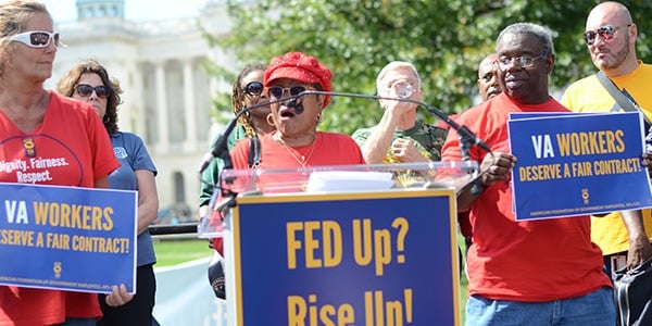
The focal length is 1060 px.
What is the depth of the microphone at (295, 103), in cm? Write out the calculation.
Edges: (296, 94), (296, 114)
Physical size across the view: about 7.6 cm
Apparent size = 114 - 94 = 20 px
Distance = focal length * physical size / apparent size = 1060 * 7.6 / 20 = 402.8 cm
